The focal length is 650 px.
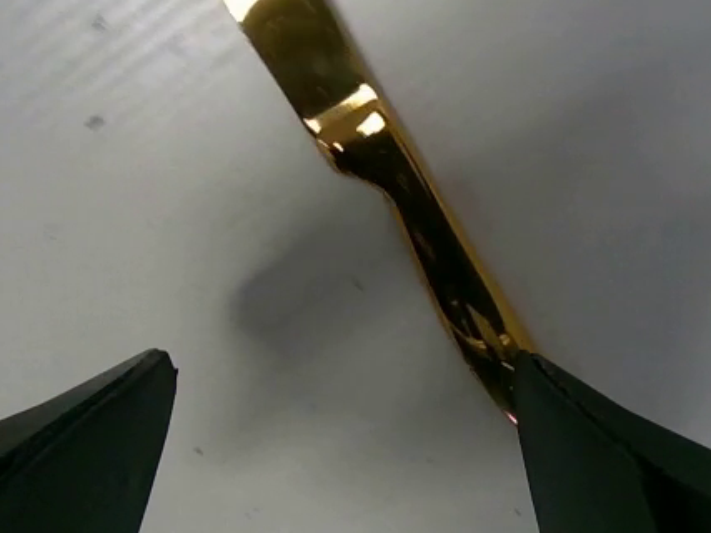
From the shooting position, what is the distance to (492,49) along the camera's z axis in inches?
5.59

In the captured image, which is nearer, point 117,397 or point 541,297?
point 117,397

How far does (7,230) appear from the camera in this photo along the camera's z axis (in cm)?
17.0

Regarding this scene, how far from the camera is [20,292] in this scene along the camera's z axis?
17.7 centimetres

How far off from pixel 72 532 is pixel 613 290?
13.0cm

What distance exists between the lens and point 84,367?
18.5 cm

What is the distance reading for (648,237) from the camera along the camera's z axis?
15.5 centimetres

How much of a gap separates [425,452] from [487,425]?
2.0 cm

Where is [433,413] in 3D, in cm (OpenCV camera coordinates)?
(2.2, 4.1, 18.1)

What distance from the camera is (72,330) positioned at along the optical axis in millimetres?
181

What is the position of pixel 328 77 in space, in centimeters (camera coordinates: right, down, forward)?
(-0.6, -4.2, 14.7)

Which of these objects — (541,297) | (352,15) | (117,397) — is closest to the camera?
(117,397)

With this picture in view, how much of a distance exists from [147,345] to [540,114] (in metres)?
0.119

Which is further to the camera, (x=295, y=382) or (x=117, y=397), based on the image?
(x=295, y=382)

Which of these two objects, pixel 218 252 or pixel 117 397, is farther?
pixel 218 252

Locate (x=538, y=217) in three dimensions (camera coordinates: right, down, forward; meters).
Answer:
(0.044, -0.012, 0.156)

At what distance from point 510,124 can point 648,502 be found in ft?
0.304

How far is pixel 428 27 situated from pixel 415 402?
9.7 cm

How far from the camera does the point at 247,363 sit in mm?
180

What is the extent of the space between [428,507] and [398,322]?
65 mm

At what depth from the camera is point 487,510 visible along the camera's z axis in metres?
0.194

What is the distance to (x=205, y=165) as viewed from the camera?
0.158 meters

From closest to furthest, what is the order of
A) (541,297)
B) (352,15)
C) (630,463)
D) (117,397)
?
(630,463) < (117,397) < (352,15) < (541,297)
